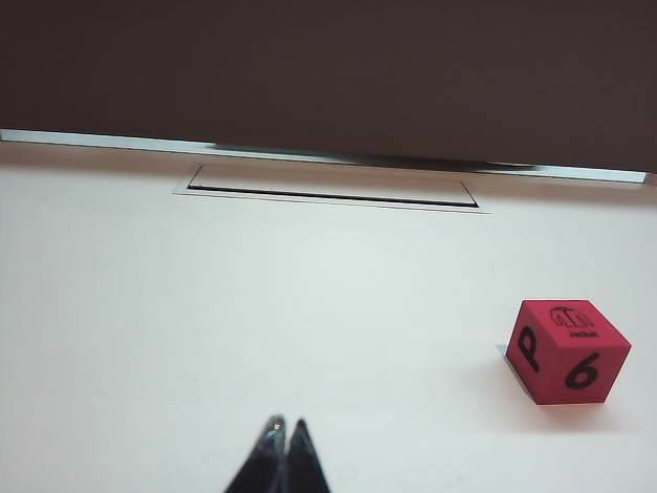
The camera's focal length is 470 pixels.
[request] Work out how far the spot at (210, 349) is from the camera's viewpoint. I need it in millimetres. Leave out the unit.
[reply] 343
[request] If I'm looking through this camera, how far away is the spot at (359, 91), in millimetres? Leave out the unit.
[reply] 652
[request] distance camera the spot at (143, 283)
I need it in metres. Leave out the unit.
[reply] 0.411
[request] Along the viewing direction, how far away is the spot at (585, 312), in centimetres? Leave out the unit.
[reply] 32.7
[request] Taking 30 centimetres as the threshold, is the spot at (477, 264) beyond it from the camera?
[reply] Yes.
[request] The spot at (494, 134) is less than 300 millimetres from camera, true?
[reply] No.
